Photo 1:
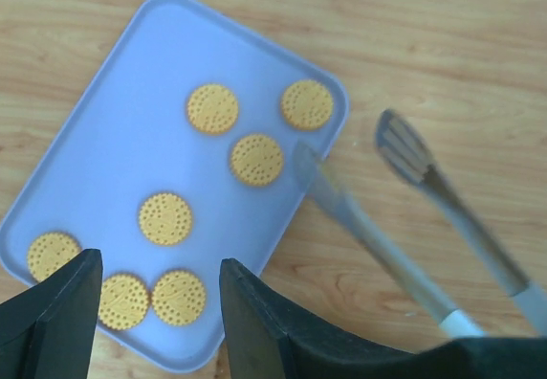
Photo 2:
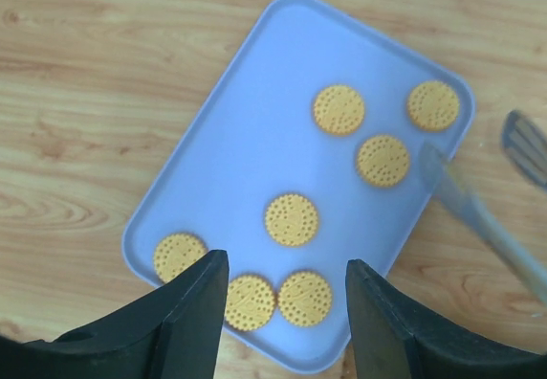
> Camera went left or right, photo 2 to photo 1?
right
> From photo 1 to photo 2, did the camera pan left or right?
left
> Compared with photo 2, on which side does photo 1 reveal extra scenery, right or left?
right
